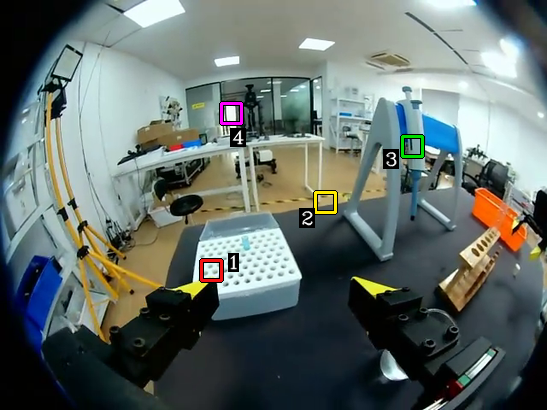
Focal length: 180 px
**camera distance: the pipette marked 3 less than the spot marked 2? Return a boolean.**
true

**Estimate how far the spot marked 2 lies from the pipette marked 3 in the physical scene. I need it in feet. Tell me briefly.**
~6.2 ft

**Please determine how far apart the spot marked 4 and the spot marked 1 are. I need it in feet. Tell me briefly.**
Approximately 19.0 ft.

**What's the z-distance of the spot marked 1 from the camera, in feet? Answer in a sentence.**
That's 0.7 ft.

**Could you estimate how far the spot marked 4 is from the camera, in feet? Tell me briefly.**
Depth: 15.8 ft.

